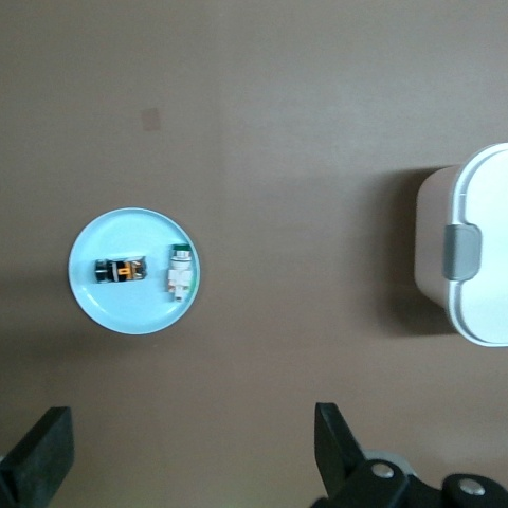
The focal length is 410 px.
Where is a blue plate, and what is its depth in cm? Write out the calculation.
Position in the image: (135, 307)
Edges: (88, 225), (180, 317)
Span in pixels = √((180 − 88)² + (317 − 225)²) = 130 px
Physical span ≈ 18.7 cm
Distance = focal length × physical span / span in pixels = 410 × 18.7 / 130 = 59.0 cm
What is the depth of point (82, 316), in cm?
61.1
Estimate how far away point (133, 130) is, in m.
0.570
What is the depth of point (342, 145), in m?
0.587
